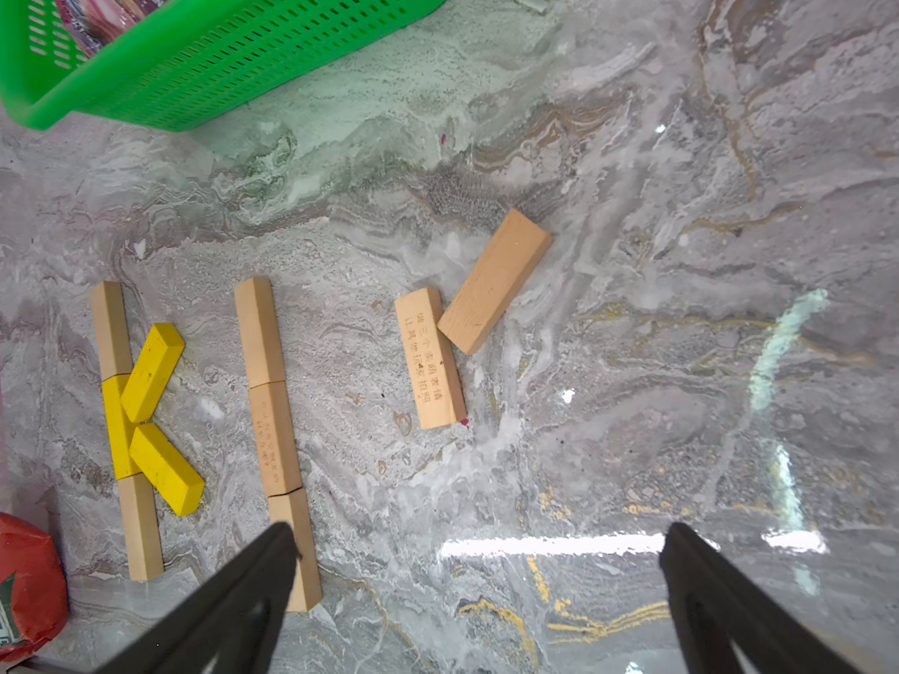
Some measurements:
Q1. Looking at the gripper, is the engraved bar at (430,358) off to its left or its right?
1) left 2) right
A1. 1

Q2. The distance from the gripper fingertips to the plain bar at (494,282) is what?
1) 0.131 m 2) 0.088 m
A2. 1

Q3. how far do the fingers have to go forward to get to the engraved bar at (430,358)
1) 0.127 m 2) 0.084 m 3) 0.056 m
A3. 1

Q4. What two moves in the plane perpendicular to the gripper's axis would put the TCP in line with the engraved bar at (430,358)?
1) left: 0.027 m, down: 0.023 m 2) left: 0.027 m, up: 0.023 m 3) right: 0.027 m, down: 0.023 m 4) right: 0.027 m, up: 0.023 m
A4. 1

